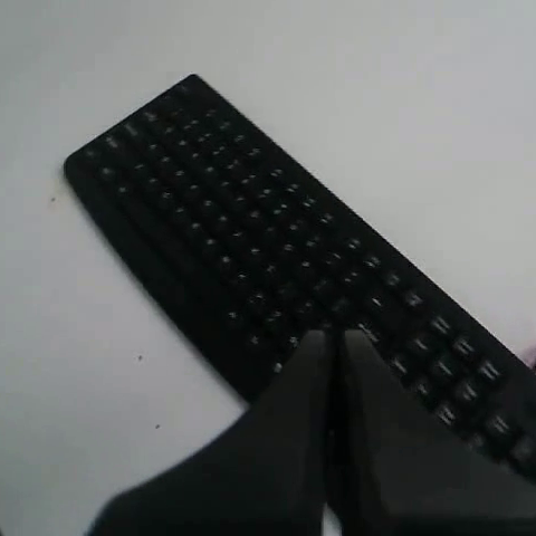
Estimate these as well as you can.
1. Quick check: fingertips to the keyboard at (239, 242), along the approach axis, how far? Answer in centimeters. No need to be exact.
Approx. 27 cm
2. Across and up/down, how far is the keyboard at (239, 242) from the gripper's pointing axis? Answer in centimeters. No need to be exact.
6 cm to the left / 6 cm down
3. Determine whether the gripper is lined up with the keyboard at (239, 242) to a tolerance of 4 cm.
No
